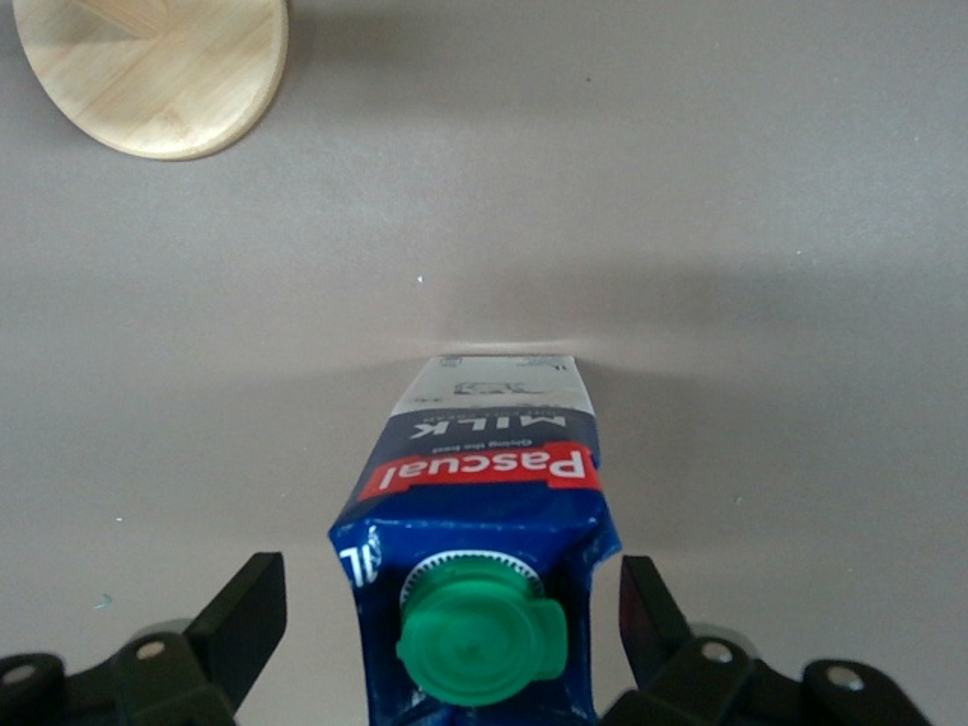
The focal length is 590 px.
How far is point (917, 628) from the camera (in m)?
0.333
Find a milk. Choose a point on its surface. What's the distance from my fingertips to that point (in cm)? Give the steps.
Where the fingertips would meet: at (452, 591), depth ≈ 16.4 cm
Milk: at (481, 499), depth ≈ 13.1 cm
Forward = object depth - fingertip depth = 13.1 - 16.4 = -3.3 cm
Right of the fingertips ≈ 0.9 cm
Down from the fingertips ≈ -3.3 cm
Straight-line distance = √(forward² + right² + down²) = √((-3.3)² + 0.9² + (-3.3)²) = 4.8 cm
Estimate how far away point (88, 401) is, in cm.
32.3
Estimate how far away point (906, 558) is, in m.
0.324
